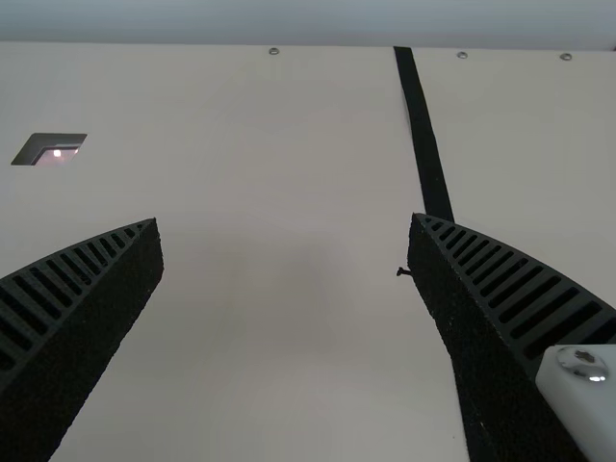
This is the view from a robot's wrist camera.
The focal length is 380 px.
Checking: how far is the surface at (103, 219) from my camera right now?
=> Depth: 34.4 cm.
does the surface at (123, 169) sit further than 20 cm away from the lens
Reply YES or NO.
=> YES
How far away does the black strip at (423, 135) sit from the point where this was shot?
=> 41.0 cm from the camera.
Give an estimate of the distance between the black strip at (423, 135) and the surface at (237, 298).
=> Roughly 26.5 cm in a straight line.
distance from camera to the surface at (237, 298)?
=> Somewhere near 29.6 cm.
